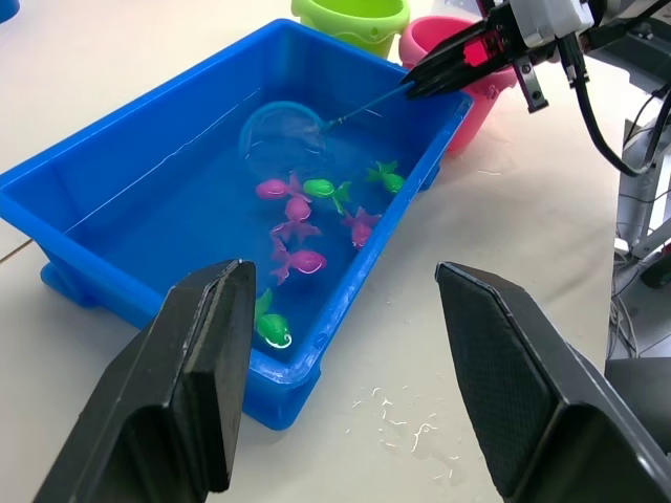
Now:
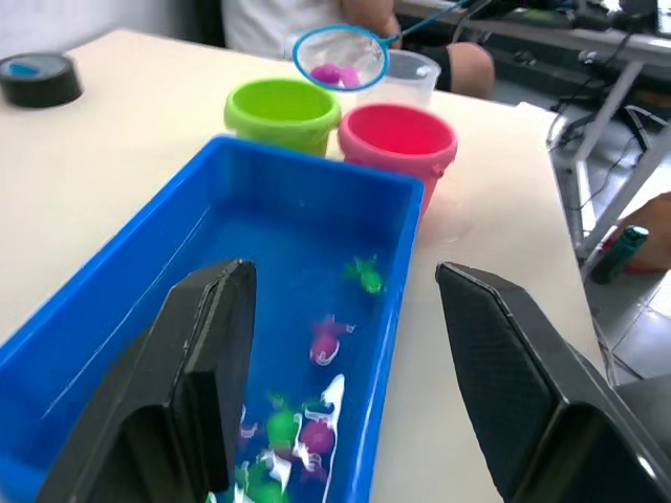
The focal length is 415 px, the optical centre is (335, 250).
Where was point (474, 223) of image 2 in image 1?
[519, 164]
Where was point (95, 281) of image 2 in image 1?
[141, 114]
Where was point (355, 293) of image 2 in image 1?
[379, 193]
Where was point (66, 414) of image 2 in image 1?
[98, 226]
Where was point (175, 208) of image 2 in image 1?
[226, 73]
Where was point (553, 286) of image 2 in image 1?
[582, 238]
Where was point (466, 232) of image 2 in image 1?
[508, 169]
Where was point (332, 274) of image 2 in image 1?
[362, 171]
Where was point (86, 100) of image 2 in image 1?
out of view
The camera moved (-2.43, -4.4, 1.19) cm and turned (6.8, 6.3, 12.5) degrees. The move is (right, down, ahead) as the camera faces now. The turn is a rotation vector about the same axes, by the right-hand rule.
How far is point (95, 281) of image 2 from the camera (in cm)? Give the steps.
In image 1: (141, 114)
Lens distortion: small
Corrected for the turn = (141, 114) rotated by (-6.8, -6.3, -12.5) degrees = (67, 211)
Parallax in y = 211 - 281 = -70 px
Pixels from centre = 211 - 250 = -39 px
Depth = (focal length * move down - pixels from centre * move ahead) / parallax = (415 * (-4.4) - (-39) * 1.19) / (-70) = (-1826 - (-46.41)) / (-70) = -1779.59 / (-70) = 25.4 cm
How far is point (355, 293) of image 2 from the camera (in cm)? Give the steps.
In image 1: (379, 193)
Lens distortion: small
Corrected for the turn = (379, 193) rotated by (-6.8, -6.3, -12.5) degrees = (325, 239)
Parallax in y = 239 - 293 = -54 px
Pixels from centre = 239 - 250 = -11 px
Depth = (focal length * move down - pixels from centre * move ahead) / parallax = (415 * (-4.4) - (-11) * 1.19) / (-54) = (-1826 - (-13.09)) / (-54) = -1812.91 / (-54) = 33.6 cm
